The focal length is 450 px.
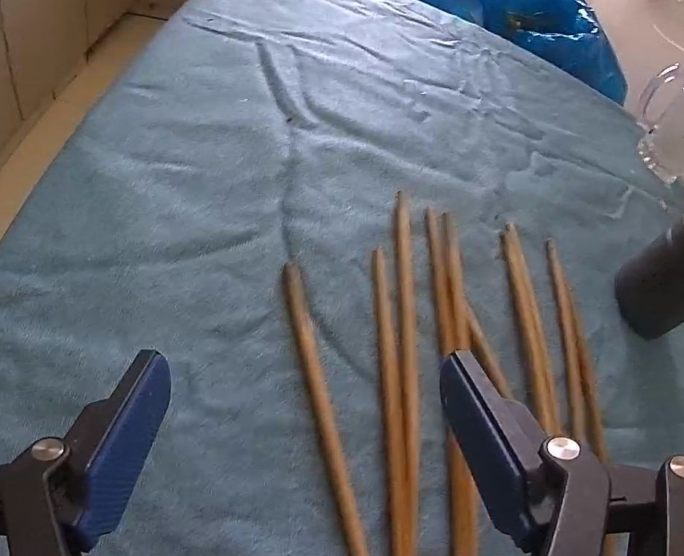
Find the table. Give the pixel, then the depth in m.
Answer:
(176,216), 0.244 m

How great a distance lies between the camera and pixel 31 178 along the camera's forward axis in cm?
97.1

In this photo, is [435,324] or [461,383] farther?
[435,324]

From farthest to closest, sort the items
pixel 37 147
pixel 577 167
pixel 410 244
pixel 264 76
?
pixel 37 147 > pixel 577 167 > pixel 264 76 > pixel 410 244

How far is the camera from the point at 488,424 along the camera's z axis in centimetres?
9.0

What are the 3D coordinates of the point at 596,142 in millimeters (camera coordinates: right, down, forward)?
(315, -156, 471)

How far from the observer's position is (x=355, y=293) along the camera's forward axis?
10.22 inches

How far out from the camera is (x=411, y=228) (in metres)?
0.300

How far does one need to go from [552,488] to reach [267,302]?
0.615ft

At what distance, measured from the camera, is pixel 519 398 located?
0.857 ft

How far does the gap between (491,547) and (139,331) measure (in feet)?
0.723

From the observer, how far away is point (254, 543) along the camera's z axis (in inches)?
6.94

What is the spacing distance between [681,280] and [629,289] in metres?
0.055

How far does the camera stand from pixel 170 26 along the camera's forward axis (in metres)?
0.328

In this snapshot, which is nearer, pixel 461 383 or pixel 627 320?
pixel 461 383

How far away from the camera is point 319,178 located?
295mm

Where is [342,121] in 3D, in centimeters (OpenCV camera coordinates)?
(0.1, -11.9, 33.2)

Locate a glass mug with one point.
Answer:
(682, 127)

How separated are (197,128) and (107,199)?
84mm

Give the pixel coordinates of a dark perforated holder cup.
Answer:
(679, 280)
